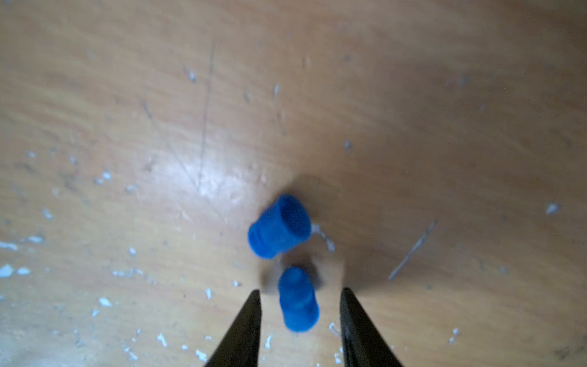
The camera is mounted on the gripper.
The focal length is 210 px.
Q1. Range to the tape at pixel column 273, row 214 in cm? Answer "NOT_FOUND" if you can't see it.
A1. NOT_FOUND

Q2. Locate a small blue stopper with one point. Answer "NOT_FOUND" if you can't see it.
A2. column 298, row 304

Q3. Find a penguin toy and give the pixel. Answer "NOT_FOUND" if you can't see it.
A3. NOT_FOUND

